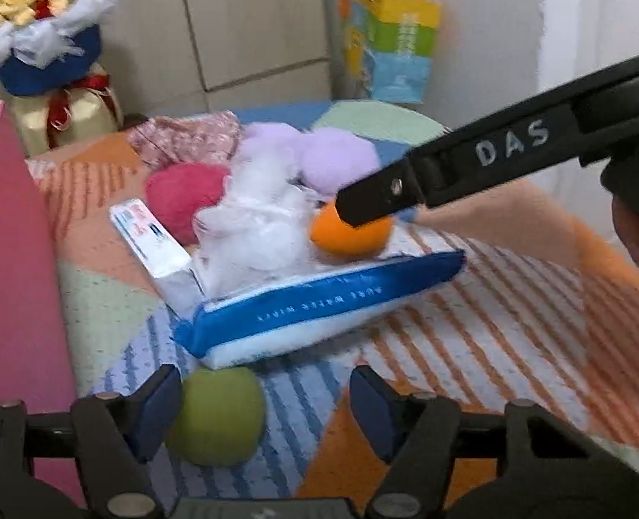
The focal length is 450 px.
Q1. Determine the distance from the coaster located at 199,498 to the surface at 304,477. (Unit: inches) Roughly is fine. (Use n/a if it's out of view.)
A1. n/a

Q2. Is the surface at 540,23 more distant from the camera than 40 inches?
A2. No.

